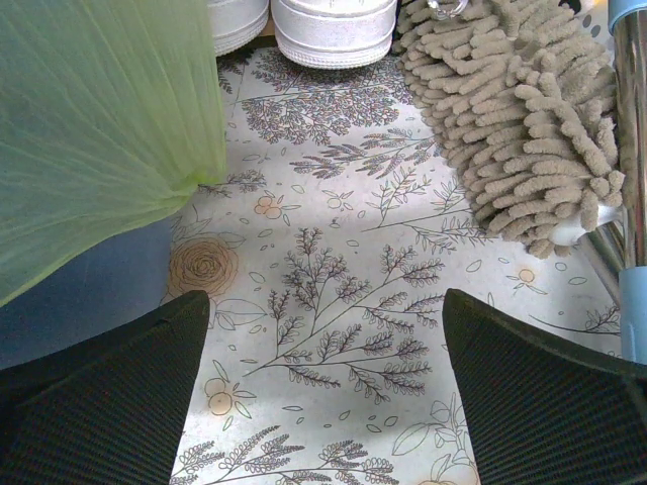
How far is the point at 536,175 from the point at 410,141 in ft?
0.297

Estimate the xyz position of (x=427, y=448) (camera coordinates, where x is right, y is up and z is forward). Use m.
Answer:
(0.046, -0.090, 0.175)

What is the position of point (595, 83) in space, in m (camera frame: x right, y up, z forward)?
(0.143, 0.087, 0.204)

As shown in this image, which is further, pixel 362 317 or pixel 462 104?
pixel 462 104

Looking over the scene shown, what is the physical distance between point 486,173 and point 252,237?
136 mm

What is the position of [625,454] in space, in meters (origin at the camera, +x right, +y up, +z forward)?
(0.047, -0.032, 0.061)

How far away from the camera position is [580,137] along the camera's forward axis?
0.584 feet

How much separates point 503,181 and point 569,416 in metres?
0.158

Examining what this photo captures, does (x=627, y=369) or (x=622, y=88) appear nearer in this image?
(x=627, y=369)

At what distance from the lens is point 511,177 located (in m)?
0.204

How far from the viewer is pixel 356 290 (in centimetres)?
21.1

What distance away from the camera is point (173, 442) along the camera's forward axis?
4.49 inches

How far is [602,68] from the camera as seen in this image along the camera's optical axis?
0.205 m

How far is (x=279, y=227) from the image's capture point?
22.8 centimetres

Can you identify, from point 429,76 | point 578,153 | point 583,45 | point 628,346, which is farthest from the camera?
point 429,76

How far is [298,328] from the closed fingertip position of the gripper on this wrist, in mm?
57

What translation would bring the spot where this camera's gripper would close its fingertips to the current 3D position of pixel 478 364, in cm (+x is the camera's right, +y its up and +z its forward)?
(4.5, -1.5, -3.6)

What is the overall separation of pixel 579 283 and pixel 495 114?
4.13 inches

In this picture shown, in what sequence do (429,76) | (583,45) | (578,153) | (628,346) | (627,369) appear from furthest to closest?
(429,76), (583,45), (578,153), (628,346), (627,369)

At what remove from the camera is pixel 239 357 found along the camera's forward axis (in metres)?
0.192

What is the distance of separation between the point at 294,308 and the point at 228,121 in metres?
0.143

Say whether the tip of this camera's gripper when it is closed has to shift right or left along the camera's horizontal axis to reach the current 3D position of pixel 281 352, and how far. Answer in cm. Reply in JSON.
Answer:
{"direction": "left", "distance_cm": 2.1}

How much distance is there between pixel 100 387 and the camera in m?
0.078

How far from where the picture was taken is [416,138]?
0.266 m

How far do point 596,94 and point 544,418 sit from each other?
19.7cm

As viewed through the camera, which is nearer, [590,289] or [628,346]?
[628,346]

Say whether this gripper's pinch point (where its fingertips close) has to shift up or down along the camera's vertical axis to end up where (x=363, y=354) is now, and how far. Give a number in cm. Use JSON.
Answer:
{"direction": "down", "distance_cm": 3.4}
